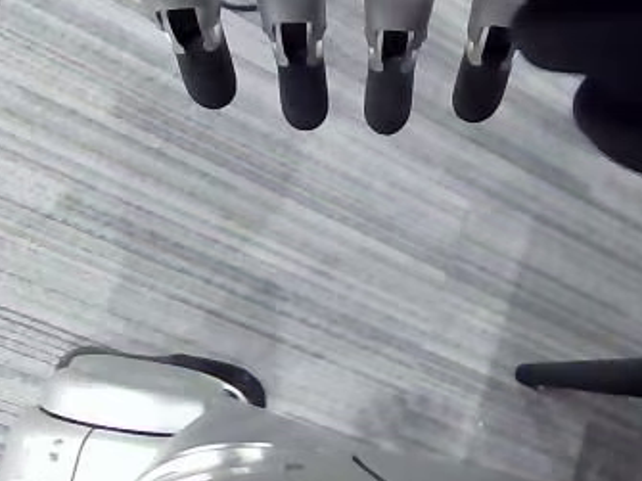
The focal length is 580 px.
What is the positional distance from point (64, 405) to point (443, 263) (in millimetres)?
509

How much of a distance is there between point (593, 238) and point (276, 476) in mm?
749

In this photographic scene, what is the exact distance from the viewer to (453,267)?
0.711m

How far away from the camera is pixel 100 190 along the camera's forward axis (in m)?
0.643

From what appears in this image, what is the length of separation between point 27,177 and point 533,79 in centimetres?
62.5

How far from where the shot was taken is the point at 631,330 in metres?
0.744

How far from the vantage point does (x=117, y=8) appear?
2.185 ft

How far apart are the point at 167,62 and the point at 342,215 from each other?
0.260 metres

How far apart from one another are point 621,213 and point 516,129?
197 mm

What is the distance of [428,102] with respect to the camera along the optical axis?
73.3 cm

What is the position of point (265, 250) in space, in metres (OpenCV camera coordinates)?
(-0.059, 0.009, 0.670)

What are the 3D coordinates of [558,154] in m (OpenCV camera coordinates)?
(0.331, -0.120, 0.760)

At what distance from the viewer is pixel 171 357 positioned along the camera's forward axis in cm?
63.7

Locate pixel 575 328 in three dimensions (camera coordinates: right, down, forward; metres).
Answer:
(0.336, 0.117, 0.731)

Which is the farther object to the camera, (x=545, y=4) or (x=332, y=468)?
(x=332, y=468)

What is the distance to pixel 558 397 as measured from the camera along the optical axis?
71.5 centimetres

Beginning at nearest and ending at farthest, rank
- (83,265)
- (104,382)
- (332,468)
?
(332,468) → (104,382) → (83,265)

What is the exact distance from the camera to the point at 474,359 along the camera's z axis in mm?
702

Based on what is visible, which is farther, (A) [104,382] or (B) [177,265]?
(B) [177,265]

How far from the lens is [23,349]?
0.616 metres

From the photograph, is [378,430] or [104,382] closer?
[104,382]

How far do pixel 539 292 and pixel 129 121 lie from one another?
1.743 ft

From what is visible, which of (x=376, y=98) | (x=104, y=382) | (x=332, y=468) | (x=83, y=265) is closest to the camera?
(x=332, y=468)
